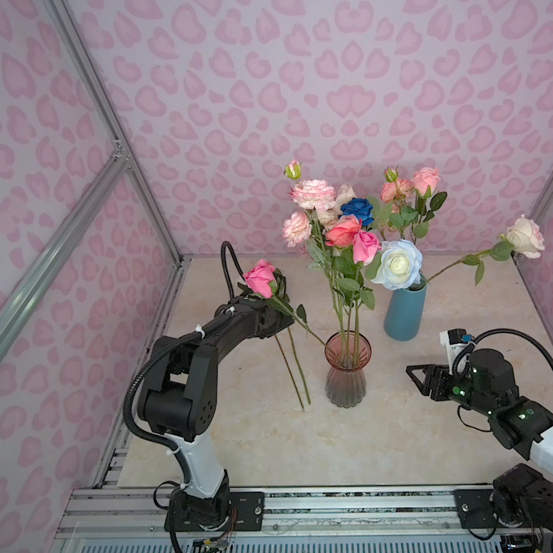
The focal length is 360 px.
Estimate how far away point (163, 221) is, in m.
1.14
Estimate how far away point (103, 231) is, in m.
0.90
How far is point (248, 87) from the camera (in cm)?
86.5
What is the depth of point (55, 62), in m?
0.73
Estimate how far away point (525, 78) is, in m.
0.85
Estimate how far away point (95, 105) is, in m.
0.85
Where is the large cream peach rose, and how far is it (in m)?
(346, 193), 0.748 m
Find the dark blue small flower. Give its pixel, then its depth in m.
(361, 208), 0.687 m
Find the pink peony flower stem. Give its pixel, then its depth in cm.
(311, 198), 60.6 cm
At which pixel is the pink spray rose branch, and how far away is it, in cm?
(411, 211), 78.7 cm
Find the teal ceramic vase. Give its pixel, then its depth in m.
(404, 316), 0.988 m
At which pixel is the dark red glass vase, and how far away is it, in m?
(347, 352), 0.798 m
